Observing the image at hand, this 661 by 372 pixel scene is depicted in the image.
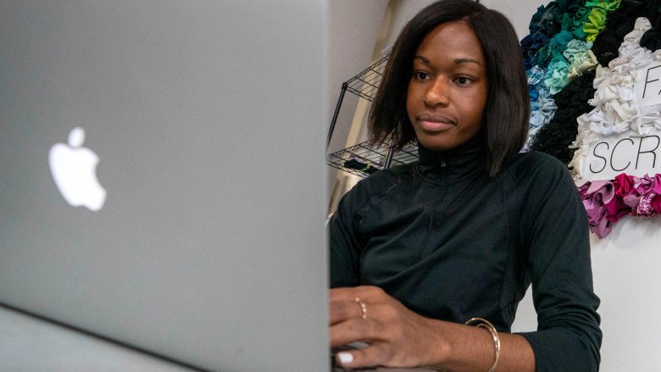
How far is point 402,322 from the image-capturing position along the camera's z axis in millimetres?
470

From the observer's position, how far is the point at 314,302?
304 millimetres

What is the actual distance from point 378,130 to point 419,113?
18 centimetres

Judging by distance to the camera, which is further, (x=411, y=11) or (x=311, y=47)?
(x=411, y=11)

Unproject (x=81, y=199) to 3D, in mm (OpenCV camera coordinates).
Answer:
(-165, 9, 367)

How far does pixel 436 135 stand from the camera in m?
0.90

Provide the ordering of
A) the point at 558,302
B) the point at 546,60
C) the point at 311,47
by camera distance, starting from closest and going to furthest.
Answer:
the point at 311,47 < the point at 558,302 < the point at 546,60

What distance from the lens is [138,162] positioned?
0.35m

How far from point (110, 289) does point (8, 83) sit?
16cm

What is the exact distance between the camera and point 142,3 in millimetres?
349

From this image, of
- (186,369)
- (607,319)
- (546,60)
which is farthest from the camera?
(546,60)

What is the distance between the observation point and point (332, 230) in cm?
103

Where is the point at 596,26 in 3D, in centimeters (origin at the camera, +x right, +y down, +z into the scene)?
(74, -45, 155)

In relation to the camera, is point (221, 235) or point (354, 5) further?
point (354, 5)

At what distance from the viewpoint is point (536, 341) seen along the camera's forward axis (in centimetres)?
60

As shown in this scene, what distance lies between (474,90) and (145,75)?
2.13 ft

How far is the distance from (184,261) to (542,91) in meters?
1.58

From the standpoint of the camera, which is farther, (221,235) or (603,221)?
(603,221)

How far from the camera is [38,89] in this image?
14.8 inches

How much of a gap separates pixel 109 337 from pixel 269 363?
5.1 inches

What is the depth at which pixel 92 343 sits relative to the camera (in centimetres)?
38

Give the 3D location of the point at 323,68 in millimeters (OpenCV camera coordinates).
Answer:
(-4, -63, 297)

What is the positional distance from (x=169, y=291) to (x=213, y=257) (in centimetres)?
4
